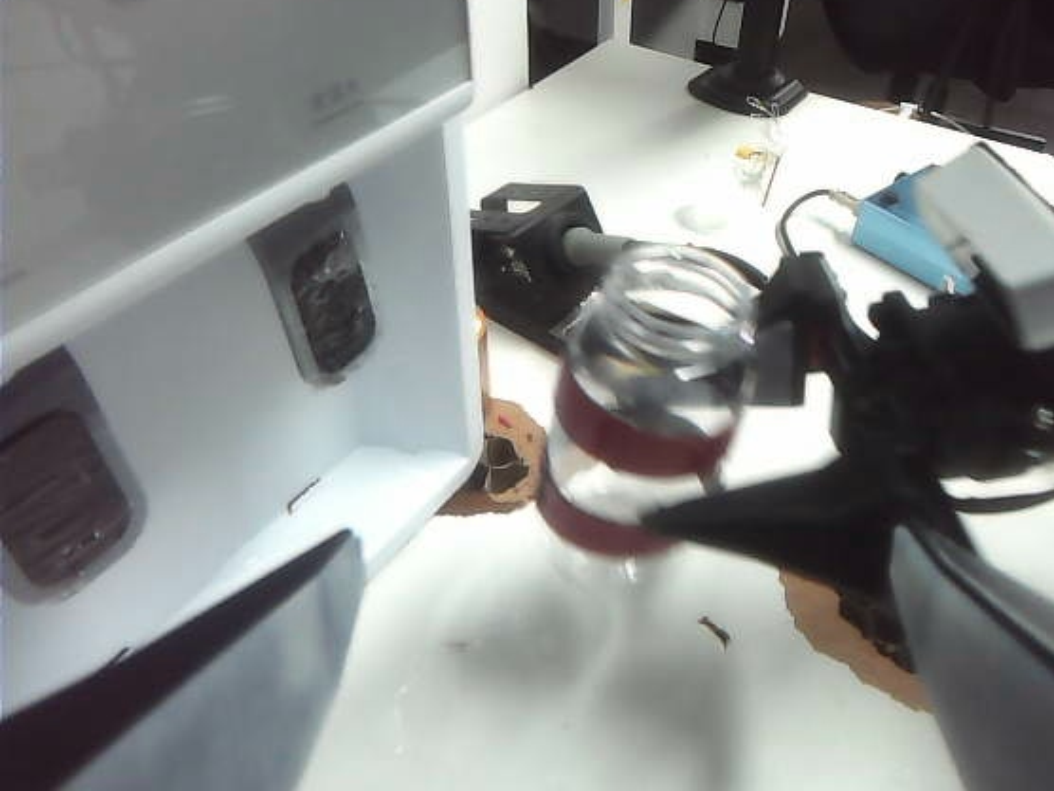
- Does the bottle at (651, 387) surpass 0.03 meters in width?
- Yes
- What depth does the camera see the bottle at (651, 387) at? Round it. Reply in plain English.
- Roughly 0.25 meters.
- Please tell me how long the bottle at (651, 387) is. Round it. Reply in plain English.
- Maybe 0.10 meters.
